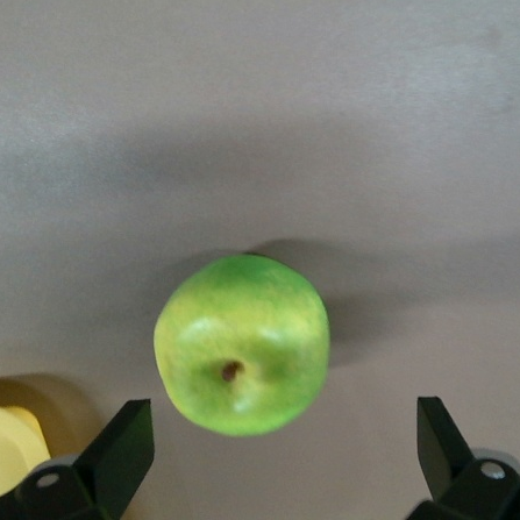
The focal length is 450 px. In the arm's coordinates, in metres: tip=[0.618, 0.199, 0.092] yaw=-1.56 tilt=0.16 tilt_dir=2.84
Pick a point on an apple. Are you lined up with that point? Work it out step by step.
Apple: pixel (243, 330)
Spot straight below the gripper: (291, 366)
Gap right in the image ≈ -0.020 m
Gap up in the image ≈ 0.017 m
Image right, in the arm's axes = (cos(yaw), sin(yaw)) = (cos(-1.56), sin(-1.56)) = (0.011, -1.000)
Image up, in the arm's axes = (-sin(yaw), cos(yaw)) = (1.000, 0.011)
Move = gap right · image right + gap up · image up = -0.020 · (0.011, -1.000) + 0.017 · (1.000, 0.011) = (0.017, 0.020) m
Goal = tip + move = (0.618, 0.199) + (0.017, 0.020) = (0.635, 0.219) m
Distance to move = √(0.017² + 0.020²) = 0.026 m
Lined up (within 0.02 m)? 0.026 ≥ 0.02, so no
